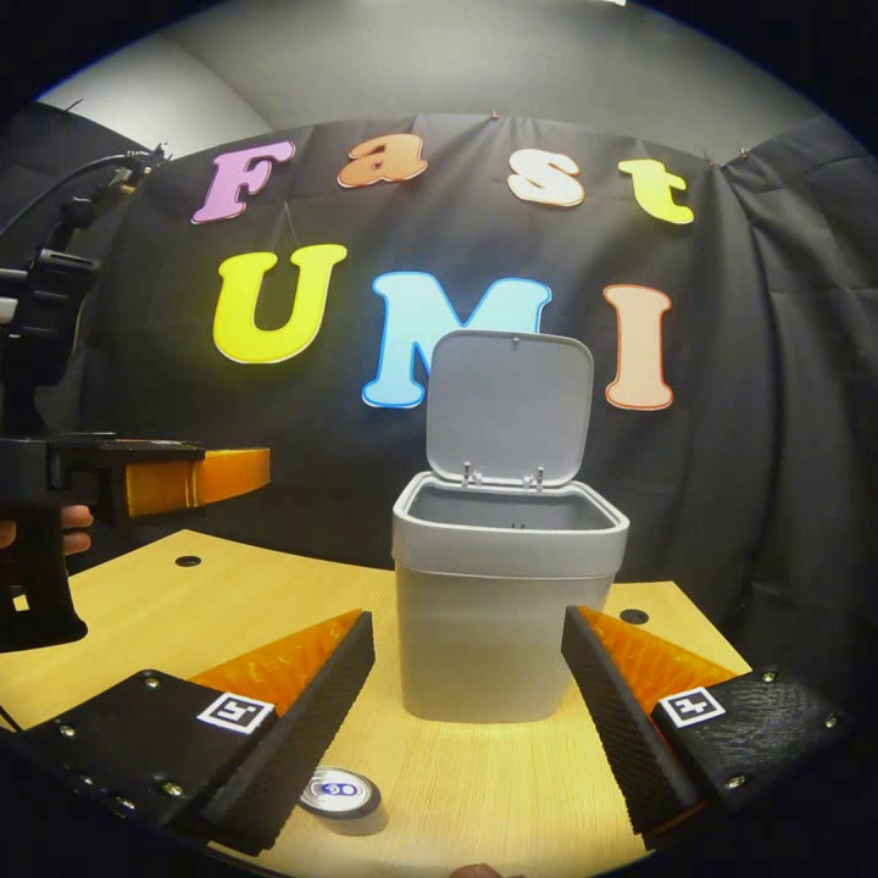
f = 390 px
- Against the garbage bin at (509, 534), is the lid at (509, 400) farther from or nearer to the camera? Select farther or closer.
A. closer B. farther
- B
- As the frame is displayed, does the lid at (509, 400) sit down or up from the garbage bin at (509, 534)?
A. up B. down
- A
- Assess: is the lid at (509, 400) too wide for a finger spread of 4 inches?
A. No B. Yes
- B
